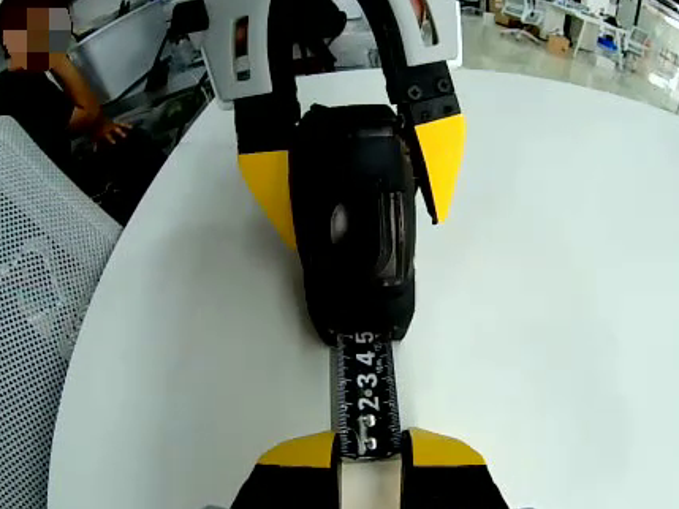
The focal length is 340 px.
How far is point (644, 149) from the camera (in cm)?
27.8
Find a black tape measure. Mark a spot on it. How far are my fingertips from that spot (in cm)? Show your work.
Where the fingertips would meet: at (383, 418), depth ≈ 12.5 cm
Black tape measure: at (366, 413), depth ≈ 12.0 cm
Ahead = object depth - fingertip depth = 12.0 - 12.5 = -0.5 cm
Right of the fingertips ≈ -0.7 cm
Down from the fingertips ≈ -0.5 cm
Distance = √(ahead² + right² + down²) = √((-0.5)² + (-0.7)² + (-0.5)²) = 1.0 cm
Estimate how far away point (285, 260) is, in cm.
18.2
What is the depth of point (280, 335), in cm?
15.3
